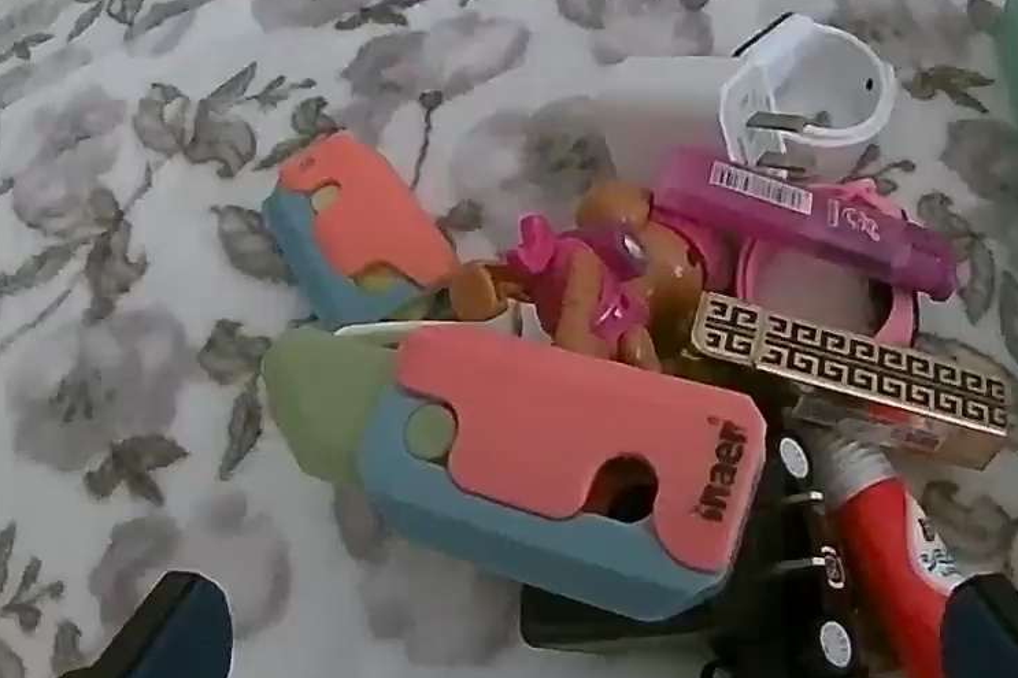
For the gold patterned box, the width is 24 mm.
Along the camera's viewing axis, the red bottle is 172 mm out.
